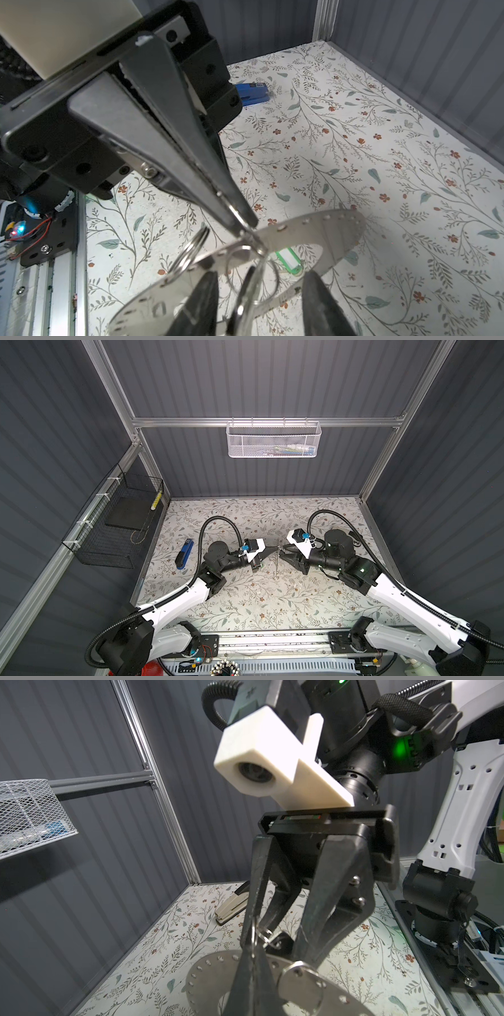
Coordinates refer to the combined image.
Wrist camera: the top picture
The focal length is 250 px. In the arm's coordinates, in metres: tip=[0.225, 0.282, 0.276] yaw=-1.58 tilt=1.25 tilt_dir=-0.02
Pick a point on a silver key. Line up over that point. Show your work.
Silver key: at (245, 307)
Spot straight below the gripper: (258, 284)
Error right in the image: about -0.004 m
Error up in the image: about -0.008 m
Image right, in the arm's axes = (cos(yaw), sin(yaw)) = (cos(-1.58), sin(-1.58)) = (-0.009, -1.000)
Image up, in the arm's axes = (-sin(yaw), cos(yaw)) = (1.000, -0.009)
Move = error right * image right + error up * image up = -0.004 * (-0.009, -1.000) + (-0.008) * (1.000, -0.009) = (-0.008, 0.004) m
Target = tip + move = (0.225, 0.282) + (-0.008, 0.004) = (0.217, 0.286) m
Length of the move = sqrt((-0.008)^2 + 0.004^2) = 0.009 m
Lined up to begin with (within 0.02 m)? 0.009 < 0.02, so yes
